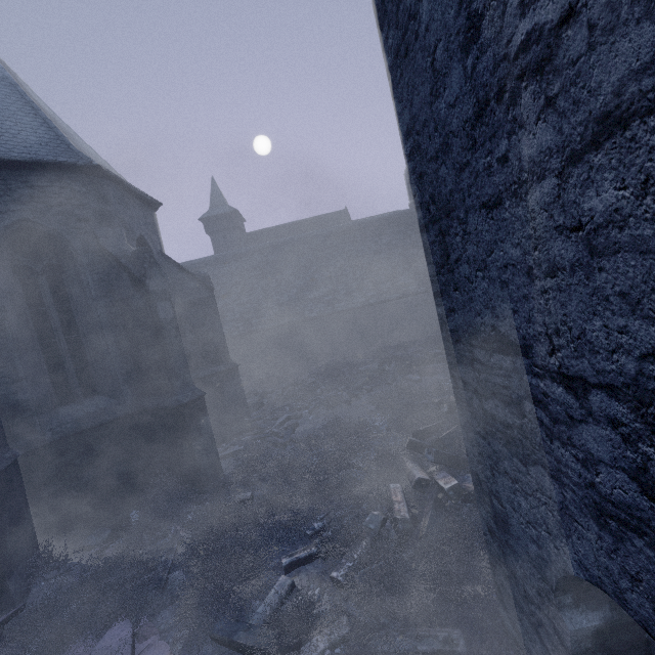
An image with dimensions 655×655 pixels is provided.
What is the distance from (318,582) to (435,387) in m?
6.99

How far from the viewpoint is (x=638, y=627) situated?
2100 mm

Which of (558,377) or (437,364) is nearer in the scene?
(558,377)

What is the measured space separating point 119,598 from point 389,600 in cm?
390

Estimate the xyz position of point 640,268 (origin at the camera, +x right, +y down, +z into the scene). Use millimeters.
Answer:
(1041, -196, 1091)

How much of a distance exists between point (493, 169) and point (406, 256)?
2123cm

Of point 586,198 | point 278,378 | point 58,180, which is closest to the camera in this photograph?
point 586,198

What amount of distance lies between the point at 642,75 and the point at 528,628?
12.2ft

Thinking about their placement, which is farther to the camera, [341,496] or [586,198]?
[341,496]

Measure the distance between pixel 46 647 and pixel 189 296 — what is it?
7.70 metres

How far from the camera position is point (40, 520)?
577cm

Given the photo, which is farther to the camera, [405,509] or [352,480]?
[352,480]

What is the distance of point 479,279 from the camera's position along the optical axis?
7.06 feet

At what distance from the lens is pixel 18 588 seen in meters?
4.86

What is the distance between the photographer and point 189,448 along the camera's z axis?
6.75 meters

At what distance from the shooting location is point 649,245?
1.04 metres

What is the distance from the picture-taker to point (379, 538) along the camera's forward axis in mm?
4809

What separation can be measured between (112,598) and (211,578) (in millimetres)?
1519

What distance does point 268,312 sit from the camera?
806 inches

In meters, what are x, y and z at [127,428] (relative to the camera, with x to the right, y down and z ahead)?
(-4.17, 2.10, 6.82)

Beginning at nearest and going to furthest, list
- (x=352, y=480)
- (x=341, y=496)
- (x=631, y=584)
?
(x=631, y=584), (x=341, y=496), (x=352, y=480)

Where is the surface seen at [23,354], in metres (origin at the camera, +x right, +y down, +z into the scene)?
(-5.62, 0.50, 6.05)

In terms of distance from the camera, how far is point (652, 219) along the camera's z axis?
1018 mm
